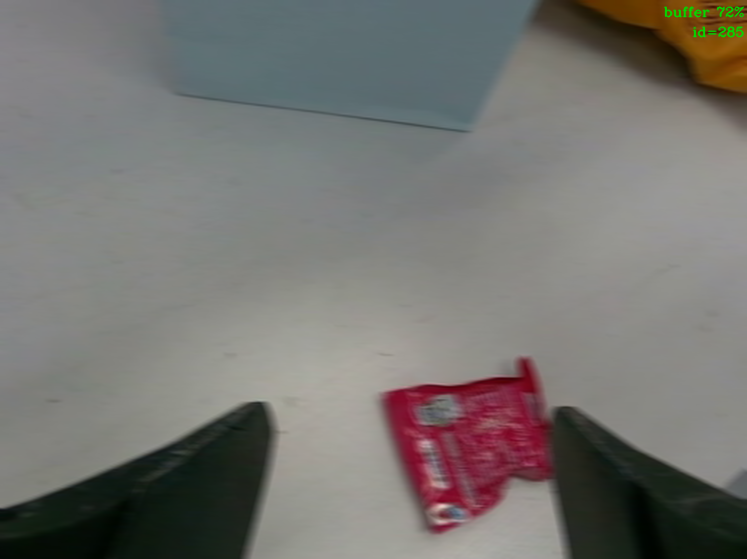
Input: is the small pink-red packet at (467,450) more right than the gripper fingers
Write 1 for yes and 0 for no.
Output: 1
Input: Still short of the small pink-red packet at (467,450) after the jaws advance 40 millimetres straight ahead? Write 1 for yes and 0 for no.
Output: 1
